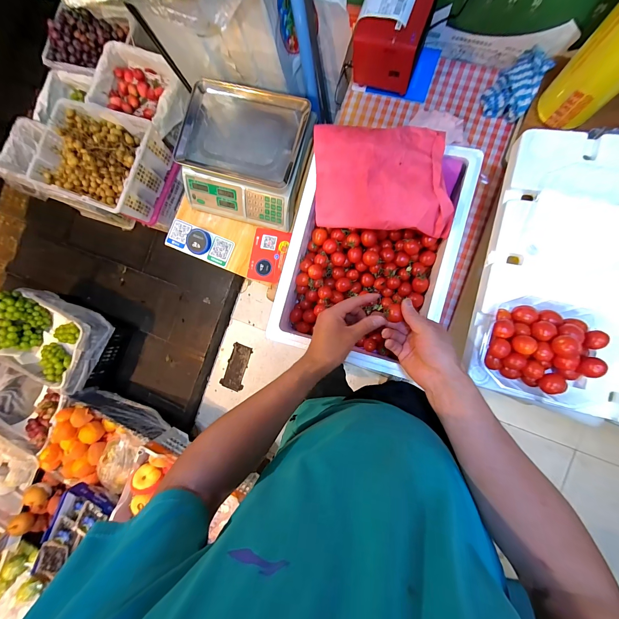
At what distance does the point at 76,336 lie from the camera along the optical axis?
1.351m

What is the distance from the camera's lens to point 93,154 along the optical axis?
1.015m

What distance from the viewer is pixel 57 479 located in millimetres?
1354

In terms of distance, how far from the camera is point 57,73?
1.354 m

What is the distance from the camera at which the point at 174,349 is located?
1.558 m

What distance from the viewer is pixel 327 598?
18.4cm

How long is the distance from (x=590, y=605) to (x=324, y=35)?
1060mm

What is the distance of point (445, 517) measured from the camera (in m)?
0.266

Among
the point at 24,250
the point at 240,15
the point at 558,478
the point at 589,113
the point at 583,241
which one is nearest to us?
the point at 583,241

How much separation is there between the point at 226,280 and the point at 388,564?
143.5 cm

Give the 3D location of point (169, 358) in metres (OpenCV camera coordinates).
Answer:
(-0.792, 0.279, 1.547)

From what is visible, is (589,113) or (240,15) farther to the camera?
(240,15)

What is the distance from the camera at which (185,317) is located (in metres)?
1.559

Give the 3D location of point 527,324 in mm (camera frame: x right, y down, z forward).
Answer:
(317, 22, 399)

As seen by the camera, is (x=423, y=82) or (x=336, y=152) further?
(x=423, y=82)

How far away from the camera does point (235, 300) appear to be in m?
1.567

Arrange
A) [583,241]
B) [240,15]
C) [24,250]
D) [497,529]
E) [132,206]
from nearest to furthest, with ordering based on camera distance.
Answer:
[497,529], [583,241], [240,15], [132,206], [24,250]

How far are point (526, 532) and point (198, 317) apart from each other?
1.539 metres

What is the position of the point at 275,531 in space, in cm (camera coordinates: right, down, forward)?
(-2.8, 18.3, 22.6)

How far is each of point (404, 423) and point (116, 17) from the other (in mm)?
2175

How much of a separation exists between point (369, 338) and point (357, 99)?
1.855 feet

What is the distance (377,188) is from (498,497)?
46.6 cm
